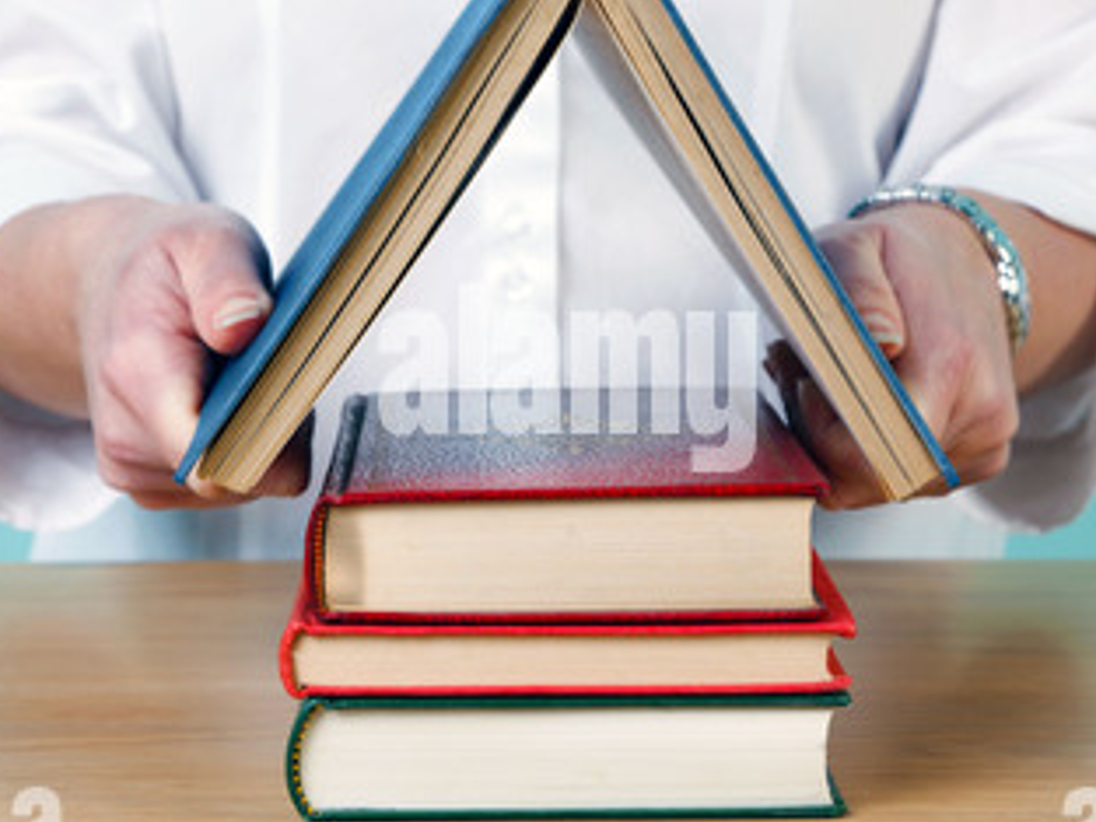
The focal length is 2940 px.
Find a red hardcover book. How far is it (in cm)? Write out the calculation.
Location: (569, 655)
Endpoints: (281, 655), (849, 634)
Span in pixels = sqrt((849 - 281)**2 + (655 - 634)**2) = 568 px
Physical span ~ 13.7 cm
Depth = focal length * physical span / span in pixels = 2940 * 13.7 / 568 = 70.9 cm
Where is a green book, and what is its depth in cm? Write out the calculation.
Location: (562, 757)
Endpoints: (288, 757), (821, 757)
Span in pixels = 821 - 288 = 533 px
Physical span ~ 12.9 cm
Depth = focal length * physical span / span in pixels = 2940 * 12.9 / 533 = 71.2 cm
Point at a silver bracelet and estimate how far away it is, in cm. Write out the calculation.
Location: (985, 232)
Endpoints: (894, 187), (1031, 302)
Span in pixels = sqrt((1031 - 894)**2 + (302 - 187)**2) = 179 px
Physical span ~ 5.3 cm
Depth = focal length * physical span / span in pixels = 2940 * 5.3 / 179 = 87.1 cm
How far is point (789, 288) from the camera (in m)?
0.676
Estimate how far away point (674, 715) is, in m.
0.711
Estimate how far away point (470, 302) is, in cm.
106.7
